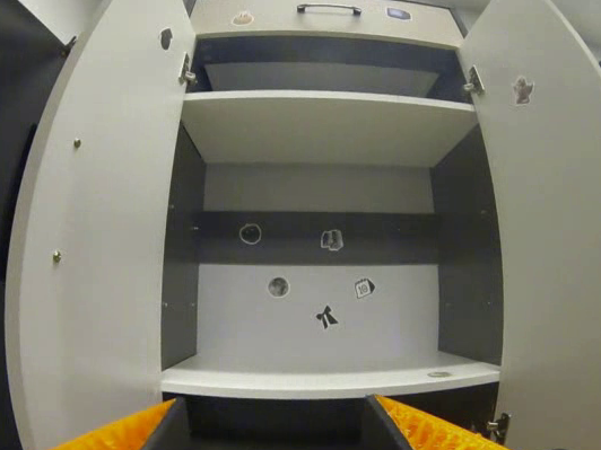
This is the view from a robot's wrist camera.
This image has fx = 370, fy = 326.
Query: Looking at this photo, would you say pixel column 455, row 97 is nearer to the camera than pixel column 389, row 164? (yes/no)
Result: Yes.
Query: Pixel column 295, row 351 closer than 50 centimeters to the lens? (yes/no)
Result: No.
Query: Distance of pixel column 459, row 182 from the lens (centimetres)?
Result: Roughly 63.0 centimeters.
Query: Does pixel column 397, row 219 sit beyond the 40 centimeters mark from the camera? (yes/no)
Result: Yes.
